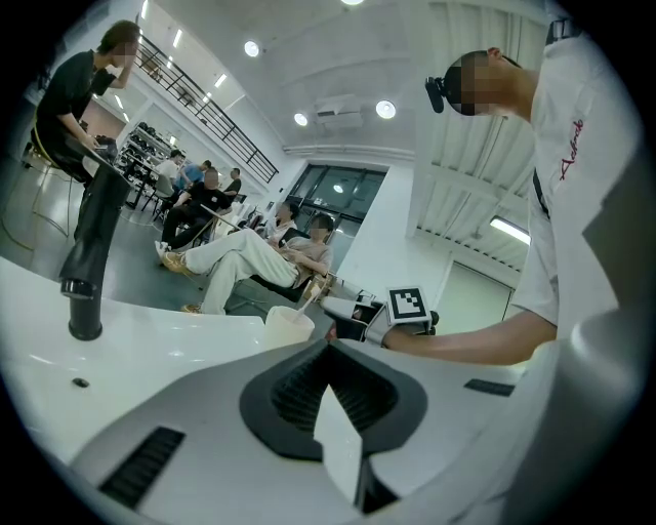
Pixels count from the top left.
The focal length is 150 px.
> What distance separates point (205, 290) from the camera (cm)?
~117.9 cm
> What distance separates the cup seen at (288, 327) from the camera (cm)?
~26.0 cm
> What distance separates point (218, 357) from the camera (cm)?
~18.4 cm
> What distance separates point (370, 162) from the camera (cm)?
~430.1 cm
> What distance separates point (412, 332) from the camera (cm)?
~20.1 cm
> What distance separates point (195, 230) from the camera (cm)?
~122.7 cm
